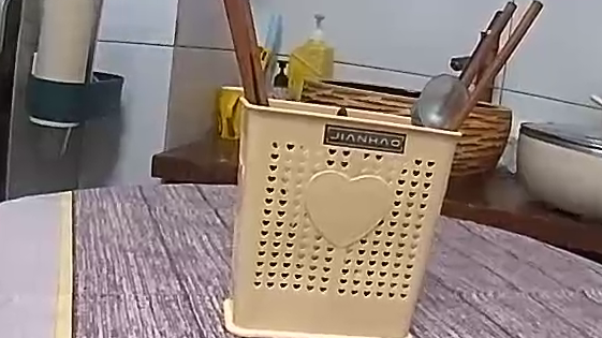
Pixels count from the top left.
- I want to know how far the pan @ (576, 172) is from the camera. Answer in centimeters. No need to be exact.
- 92 centimeters
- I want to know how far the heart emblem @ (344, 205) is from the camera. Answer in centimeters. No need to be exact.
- 42 centimeters
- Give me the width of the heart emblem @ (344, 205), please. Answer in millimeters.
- 50 millimeters
